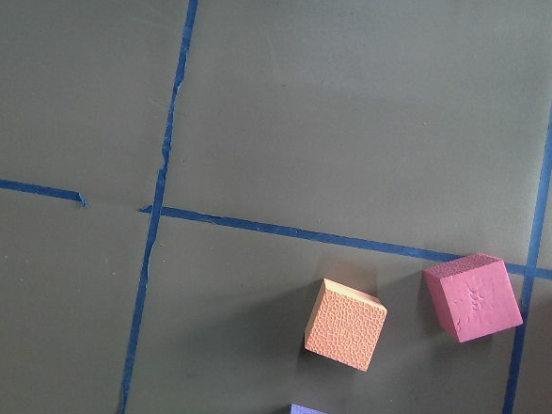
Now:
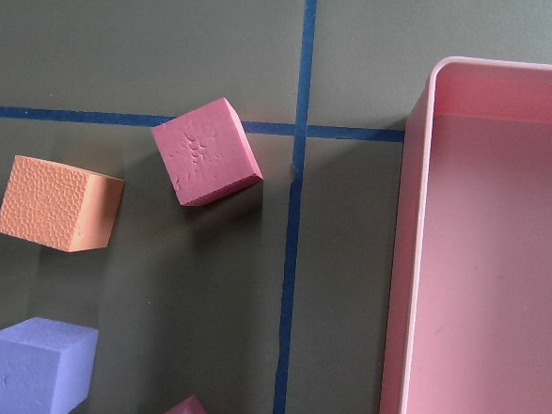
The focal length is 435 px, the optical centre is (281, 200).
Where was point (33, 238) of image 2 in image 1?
[337, 358]
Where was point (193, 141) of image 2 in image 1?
[474, 292]
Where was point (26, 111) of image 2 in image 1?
[296, 231]
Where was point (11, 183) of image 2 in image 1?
[321, 311]
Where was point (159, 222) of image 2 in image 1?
[404, 335]
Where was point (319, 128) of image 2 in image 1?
[546, 271]
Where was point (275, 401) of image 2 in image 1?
out of view
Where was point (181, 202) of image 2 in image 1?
[461, 340]
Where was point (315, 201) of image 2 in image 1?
[537, 331]
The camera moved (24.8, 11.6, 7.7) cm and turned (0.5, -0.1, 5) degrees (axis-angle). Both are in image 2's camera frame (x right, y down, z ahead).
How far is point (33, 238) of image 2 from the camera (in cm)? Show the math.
Same point in image 1: (337, 358)
Lens distortion: small
Without the rotation = (337, 358) rotated by (-0.5, 0.1, -5) degrees = (352, 357)
Shift in x = 352 − 33 = 319 px
Pixels from centre = 352 − 281 = 71 px
Depth = (focal length × move right − pixels from centre × move ahead) / shift = (435 × 24.8 − 71 × 7.7) / 319 = (10788 − 546.7) / 319 = 10241.3 / 319 = 32.1 cm
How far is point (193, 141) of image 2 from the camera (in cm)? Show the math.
Same point in image 1: (474, 292)
Lens distortion: small
Without the rotation = (474, 292) rotated by (-0.5, 0.1, -5) degrees = (483, 279)
Shift in x = 483 − 193 = 290 px
Pixels from centre = 483 − 281 = 202 px
Depth = (focal length × move right − pixels from centre × move ahead) / shift = (435 × 24.8 − 202 × 7.7) / 290 = (10788 − 1555.4) / 290 = 9232.6 / 290 = 31.8 cm
